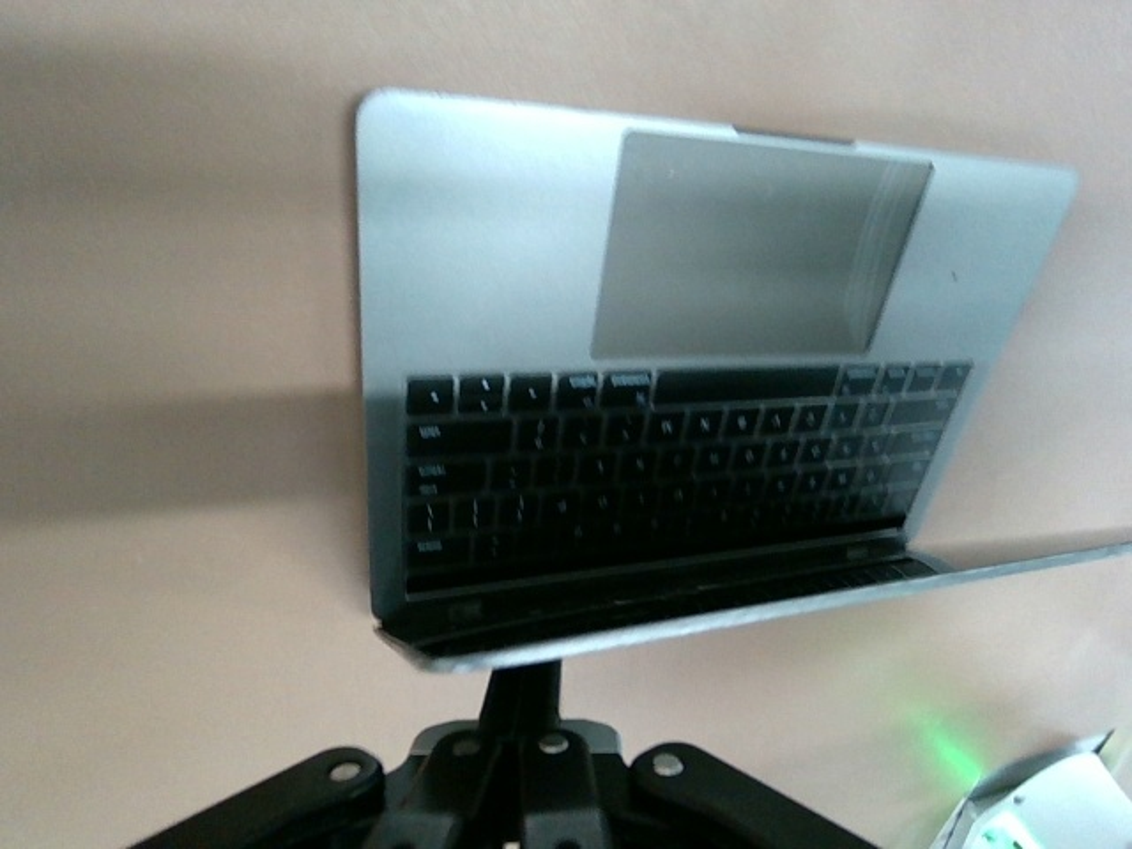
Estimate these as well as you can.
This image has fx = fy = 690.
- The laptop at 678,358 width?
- 20.2 cm
